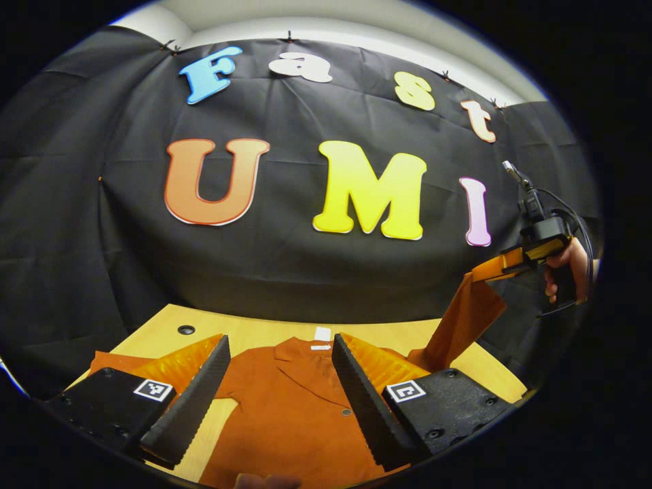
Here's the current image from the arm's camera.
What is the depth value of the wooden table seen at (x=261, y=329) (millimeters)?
approx. 564 mm

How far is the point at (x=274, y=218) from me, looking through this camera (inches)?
approx. 22.2 in

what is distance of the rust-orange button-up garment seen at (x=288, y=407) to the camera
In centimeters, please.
approx. 28.0 cm

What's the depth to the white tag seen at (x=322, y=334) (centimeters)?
approx. 59.3 cm

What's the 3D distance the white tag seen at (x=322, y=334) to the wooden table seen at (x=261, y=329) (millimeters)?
approx. 181 mm

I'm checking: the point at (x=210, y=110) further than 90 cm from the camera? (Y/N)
N

